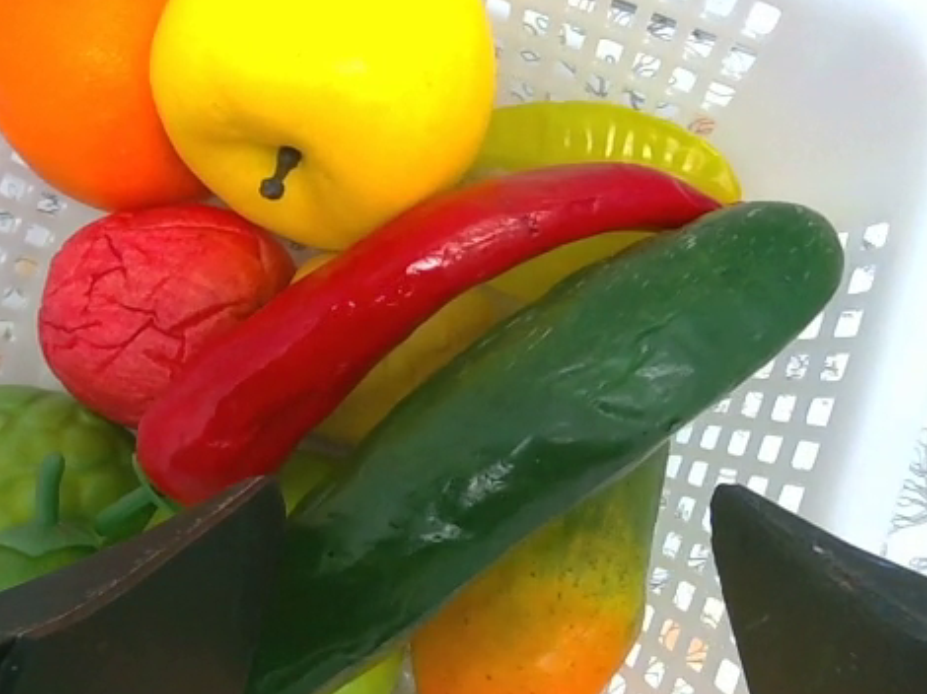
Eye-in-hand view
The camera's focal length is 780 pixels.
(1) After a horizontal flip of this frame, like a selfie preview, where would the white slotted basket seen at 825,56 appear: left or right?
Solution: left
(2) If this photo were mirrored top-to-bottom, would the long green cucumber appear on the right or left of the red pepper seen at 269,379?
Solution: right
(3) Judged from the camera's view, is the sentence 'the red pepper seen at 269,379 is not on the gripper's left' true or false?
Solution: false
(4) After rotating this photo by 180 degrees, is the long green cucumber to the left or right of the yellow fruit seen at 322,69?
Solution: left
